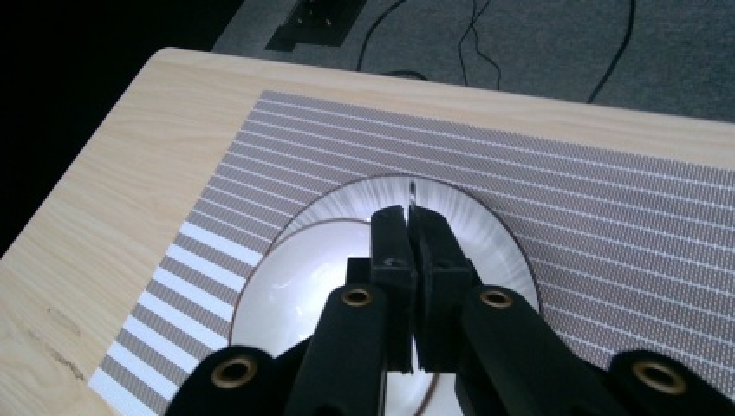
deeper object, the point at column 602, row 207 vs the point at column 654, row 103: point at column 654, row 103
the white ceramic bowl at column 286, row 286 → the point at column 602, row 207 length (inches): 7.9
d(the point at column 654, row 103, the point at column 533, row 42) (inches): 14.8
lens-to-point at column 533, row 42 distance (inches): 44.9
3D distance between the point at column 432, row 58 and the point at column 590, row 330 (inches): 45.8
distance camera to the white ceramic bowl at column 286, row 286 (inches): 8.5
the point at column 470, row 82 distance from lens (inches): 45.2
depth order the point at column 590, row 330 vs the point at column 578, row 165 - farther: point at column 578, row 165
